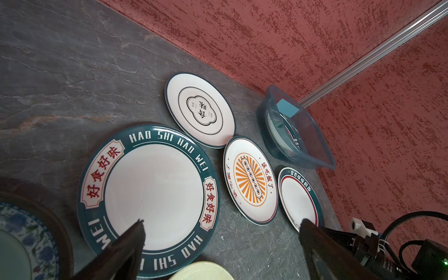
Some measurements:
(1) For the pale plate at (249,175) to end up at the lettered plate at (148,179), does it shift right or left?
Solution: left
(2) If the lettered plate at (148,179) were pushed to the pale plate at (249,175), would it move closer to the viewer or farther from the viewer?
Solution: farther
